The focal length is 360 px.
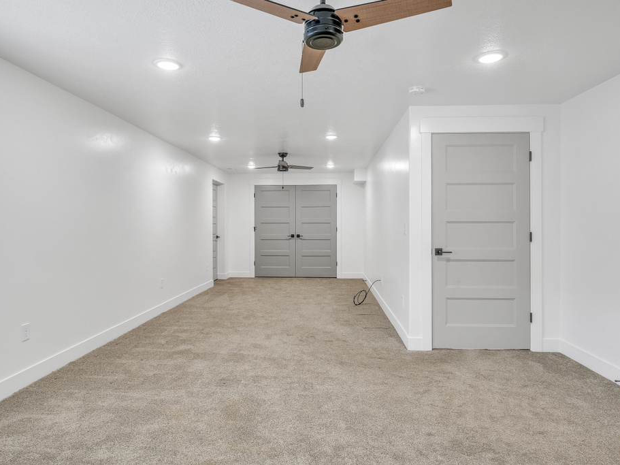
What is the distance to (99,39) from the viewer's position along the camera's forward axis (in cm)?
220

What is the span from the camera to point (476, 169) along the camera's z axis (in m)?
3.60

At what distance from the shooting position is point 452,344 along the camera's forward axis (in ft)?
11.9

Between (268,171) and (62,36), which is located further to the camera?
(268,171)

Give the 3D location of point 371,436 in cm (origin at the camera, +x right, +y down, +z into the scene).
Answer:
(36, 119, 211)

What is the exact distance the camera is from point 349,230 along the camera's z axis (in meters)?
8.25

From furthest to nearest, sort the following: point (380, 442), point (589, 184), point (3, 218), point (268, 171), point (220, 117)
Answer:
point (268, 171) > point (220, 117) > point (589, 184) > point (3, 218) > point (380, 442)

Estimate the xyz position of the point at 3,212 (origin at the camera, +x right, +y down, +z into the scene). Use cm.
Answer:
(-217, -14, 251)

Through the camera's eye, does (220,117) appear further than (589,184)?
Yes

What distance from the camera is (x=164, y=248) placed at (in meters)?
5.02

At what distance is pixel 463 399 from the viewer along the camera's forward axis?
2577mm

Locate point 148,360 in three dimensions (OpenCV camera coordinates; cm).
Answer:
(-147, 117, 326)

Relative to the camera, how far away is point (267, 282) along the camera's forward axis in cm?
761

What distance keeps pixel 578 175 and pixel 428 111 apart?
4.80 ft

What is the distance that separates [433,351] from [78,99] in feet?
13.4

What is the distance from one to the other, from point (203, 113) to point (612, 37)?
329 centimetres

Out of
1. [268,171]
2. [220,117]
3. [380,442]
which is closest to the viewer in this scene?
[380,442]

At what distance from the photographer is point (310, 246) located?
8.32 metres

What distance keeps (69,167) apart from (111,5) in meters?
1.81

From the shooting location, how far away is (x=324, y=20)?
1.52 metres

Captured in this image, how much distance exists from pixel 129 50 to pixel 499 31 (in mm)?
2302

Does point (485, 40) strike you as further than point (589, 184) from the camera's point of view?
No

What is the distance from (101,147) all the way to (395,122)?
3.19 meters
